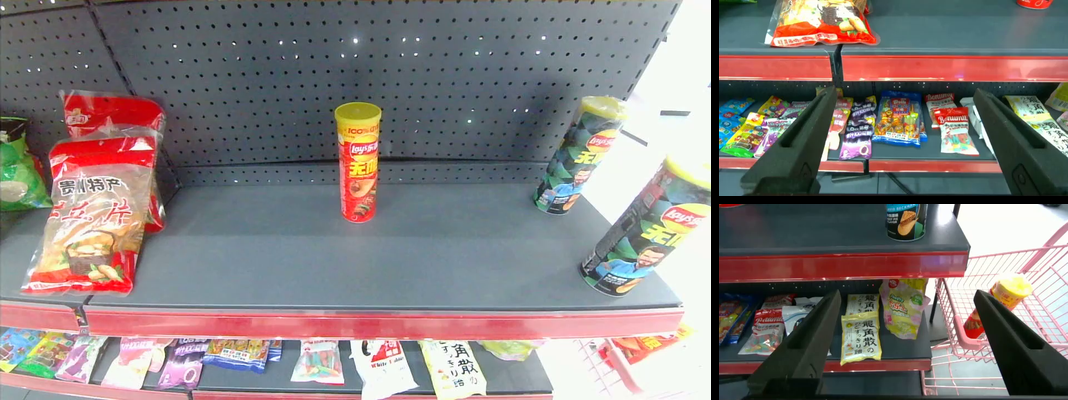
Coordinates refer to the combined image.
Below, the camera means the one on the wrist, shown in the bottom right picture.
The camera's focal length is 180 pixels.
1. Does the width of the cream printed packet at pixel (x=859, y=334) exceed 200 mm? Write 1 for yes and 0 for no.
0
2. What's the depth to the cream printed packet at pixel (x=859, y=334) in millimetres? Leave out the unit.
607
